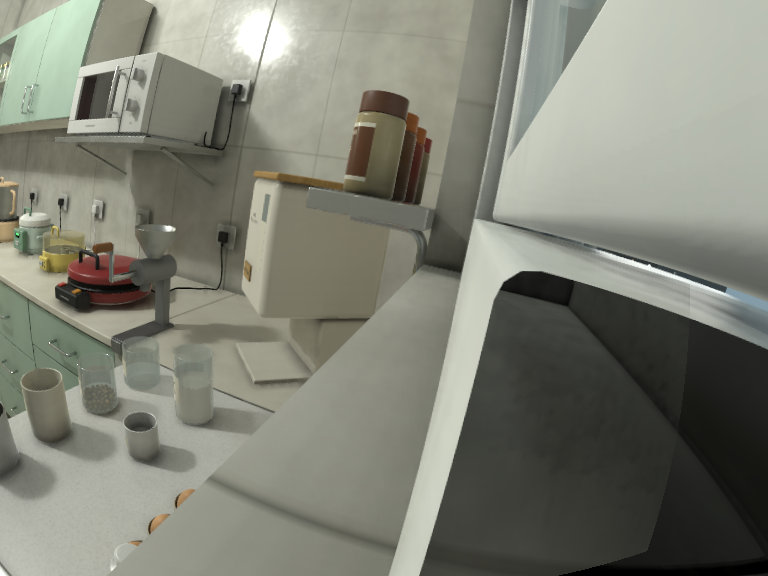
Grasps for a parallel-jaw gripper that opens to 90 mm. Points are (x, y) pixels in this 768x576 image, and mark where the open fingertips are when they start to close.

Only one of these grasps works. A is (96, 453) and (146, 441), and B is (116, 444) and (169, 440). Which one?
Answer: B

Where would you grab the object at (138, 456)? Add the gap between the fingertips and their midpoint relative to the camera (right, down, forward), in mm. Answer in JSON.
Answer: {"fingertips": [[116, 447], [170, 441]], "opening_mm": 88, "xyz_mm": [-362, 236, 477]}

